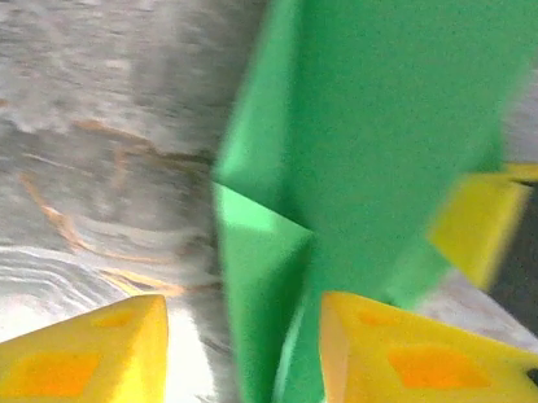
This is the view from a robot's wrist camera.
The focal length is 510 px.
[request] What left-right shift would put the TCP in line with the green paper plane?
[reply] 4.3 cm to the right
[request] To aim straight at the green paper plane, how far up or down in the gripper's frame should the gripper travel?
[reply] 4.1 cm up
[request] In the direction the gripper is pointing, how far off is the green paper plane?
[reply] About 6.0 cm
